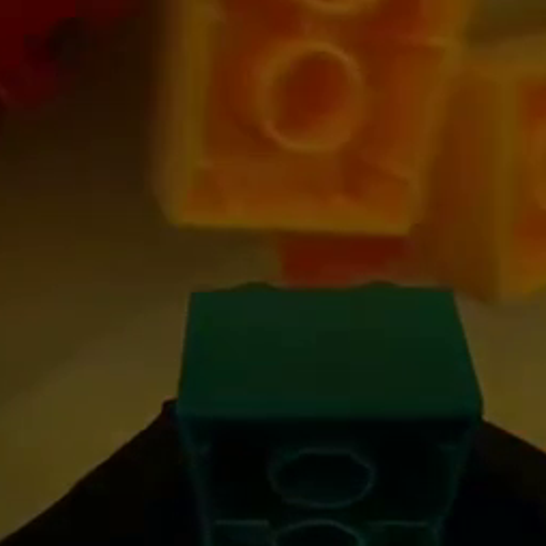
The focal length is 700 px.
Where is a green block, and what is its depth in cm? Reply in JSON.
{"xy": [329, 394], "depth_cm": 7.4}
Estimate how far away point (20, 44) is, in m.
0.087
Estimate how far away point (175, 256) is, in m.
0.130
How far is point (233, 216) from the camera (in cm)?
8.2
